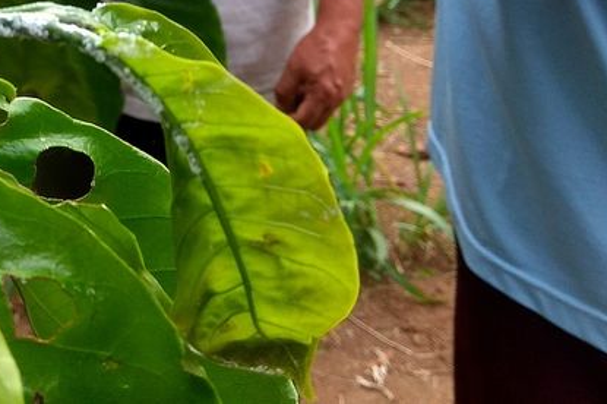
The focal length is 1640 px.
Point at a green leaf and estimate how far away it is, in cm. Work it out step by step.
Pixel: (217, 185)
Endpoints: (54, 5), (331, 325)
Apparent size = sqrt((331 - 54)^2 + (325 - 5)^2) = 423 px
True size: about 13.6 cm
Depth = focal length * true size / apparent size = 1640 * 13.6 / 423 = 52.7 cm
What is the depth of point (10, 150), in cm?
54.9
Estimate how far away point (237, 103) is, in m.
0.514
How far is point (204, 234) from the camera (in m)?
0.532
